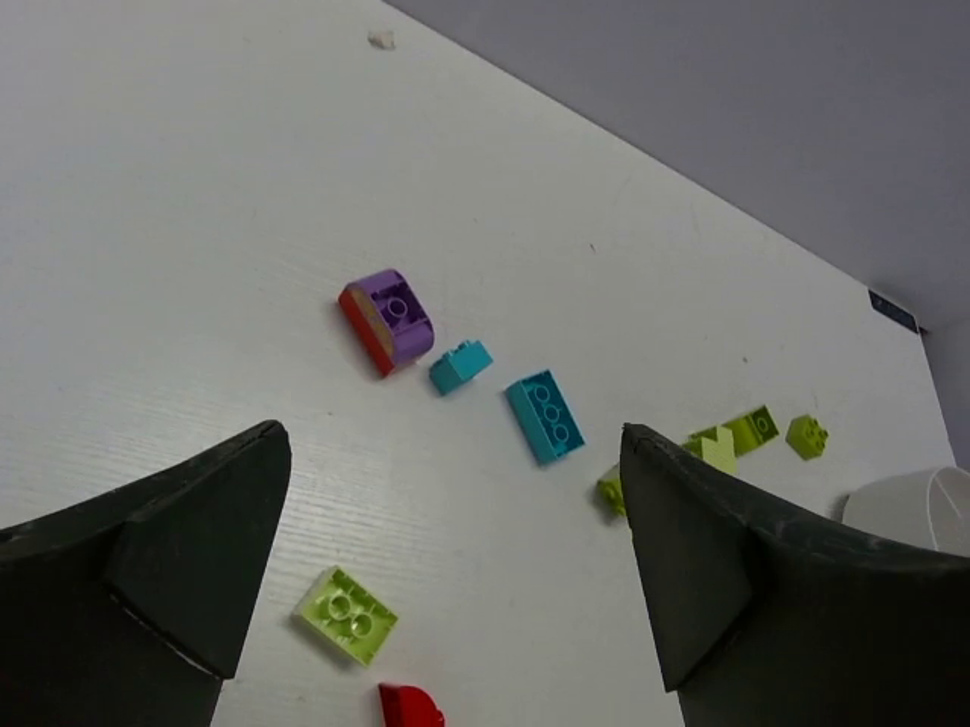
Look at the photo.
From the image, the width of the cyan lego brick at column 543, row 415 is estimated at forty millimetres.
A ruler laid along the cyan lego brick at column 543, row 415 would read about sixty-six millimetres.
